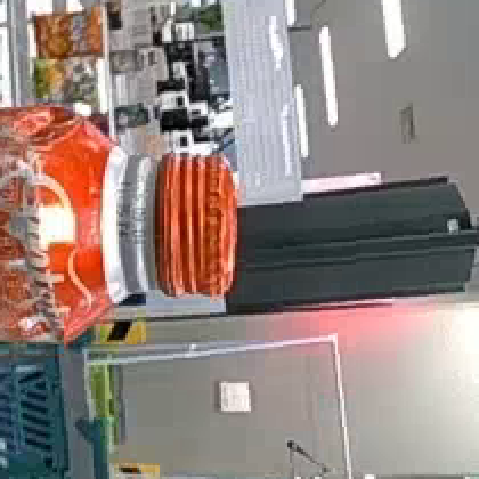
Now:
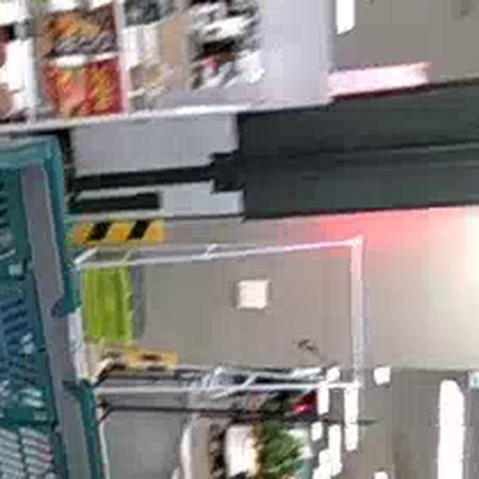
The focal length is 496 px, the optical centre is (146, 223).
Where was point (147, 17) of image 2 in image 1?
[137, 121]
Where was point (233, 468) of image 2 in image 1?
out of view
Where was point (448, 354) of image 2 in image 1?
[437, 457]
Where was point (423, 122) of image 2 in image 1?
[388, 215]
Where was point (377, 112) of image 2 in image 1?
[346, 207]
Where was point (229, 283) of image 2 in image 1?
[211, 384]
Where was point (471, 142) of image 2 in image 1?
[434, 232]
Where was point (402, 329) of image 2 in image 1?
[389, 431]
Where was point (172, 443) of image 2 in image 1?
out of view
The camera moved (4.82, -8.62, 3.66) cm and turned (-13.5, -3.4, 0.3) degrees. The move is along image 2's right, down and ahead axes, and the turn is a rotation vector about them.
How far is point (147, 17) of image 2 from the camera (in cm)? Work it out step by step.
Match in image 1: (137, 121)
Lens distortion: small
Corrected for the turn = (137, 121) rotated by (13.5, 3.4, -0.3) degrees = (166, -10)
Disparity in y = -10 - 17 = -27 px
Pixels from centre = -10 - 223 = -233 px
Depth = (focal length * move down - pixels from centre * move ahead) / disparity = (496 * (-8.62) - (-233) * 3.66) / (-27) = (-4275.52 - (-852.78)) / (-27) = -3422.74 / (-27) = 126.8 cm
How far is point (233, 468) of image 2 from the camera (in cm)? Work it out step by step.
Match in image 1: out of view, so can't triangulate
Estimated depth ≈ 509.9 cm
